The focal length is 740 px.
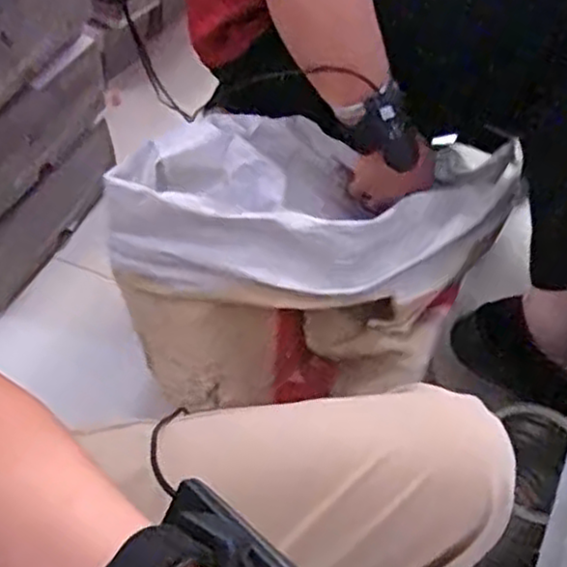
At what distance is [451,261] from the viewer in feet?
2.460

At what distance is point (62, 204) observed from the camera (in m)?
1.034

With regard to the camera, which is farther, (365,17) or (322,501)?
(365,17)

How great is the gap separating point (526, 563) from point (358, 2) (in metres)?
0.577

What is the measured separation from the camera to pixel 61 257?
3.403 ft

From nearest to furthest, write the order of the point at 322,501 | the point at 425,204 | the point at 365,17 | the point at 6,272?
the point at 322,501 → the point at 365,17 → the point at 425,204 → the point at 6,272

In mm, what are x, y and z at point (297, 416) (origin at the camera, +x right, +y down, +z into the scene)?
(9, 84, 470)

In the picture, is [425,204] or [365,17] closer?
[365,17]

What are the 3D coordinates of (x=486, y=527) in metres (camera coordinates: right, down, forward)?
(0.121, 0.146, 0.444)

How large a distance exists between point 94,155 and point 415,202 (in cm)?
52.5

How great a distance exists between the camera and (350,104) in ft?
2.201

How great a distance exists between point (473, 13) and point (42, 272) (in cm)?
64.6

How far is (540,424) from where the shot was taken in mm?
787

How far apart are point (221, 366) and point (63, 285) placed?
1.253ft

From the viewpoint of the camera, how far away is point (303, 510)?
17.37 inches

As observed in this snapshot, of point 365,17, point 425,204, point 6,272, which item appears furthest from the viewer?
point 6,272

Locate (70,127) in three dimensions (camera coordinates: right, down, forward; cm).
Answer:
(-29.4, -21.5, 103.5)

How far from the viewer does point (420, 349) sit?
2.398ft

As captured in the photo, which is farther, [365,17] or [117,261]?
[117,261]

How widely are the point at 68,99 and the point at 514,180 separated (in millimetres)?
618

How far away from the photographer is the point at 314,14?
64.8 centimetres

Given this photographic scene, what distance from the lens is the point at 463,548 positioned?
0.446m

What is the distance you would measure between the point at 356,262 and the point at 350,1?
9.05 inches
